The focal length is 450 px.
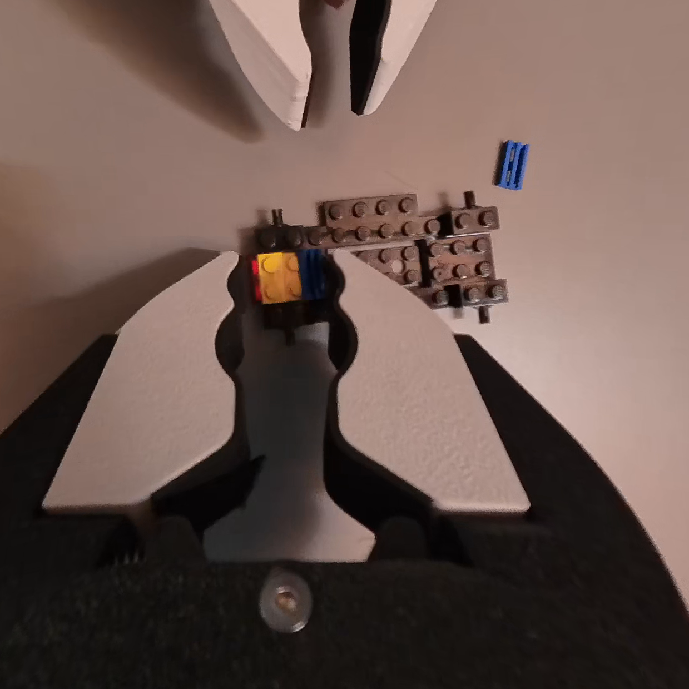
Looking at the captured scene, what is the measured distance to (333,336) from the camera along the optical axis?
0.352 feet

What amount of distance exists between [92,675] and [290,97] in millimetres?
117

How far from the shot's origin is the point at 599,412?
17.6 cm

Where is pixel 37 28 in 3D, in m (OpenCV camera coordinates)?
(-0.101, -0.105, 0.123)

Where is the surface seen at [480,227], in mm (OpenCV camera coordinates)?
(45, -41, 155)

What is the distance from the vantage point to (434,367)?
0.09m

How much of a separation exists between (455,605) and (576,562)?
20 millimetres

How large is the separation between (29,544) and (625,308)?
0.19 metres

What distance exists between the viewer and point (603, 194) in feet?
0.55

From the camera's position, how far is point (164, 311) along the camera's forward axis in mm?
96

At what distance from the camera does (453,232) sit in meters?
0.15

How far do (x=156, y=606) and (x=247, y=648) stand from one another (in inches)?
0.43

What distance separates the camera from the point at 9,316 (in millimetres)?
132

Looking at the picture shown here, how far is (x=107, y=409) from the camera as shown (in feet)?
0.24

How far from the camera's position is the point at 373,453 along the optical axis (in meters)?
0.07

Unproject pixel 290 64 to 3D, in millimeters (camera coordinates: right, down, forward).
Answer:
(-13, -69, 100)
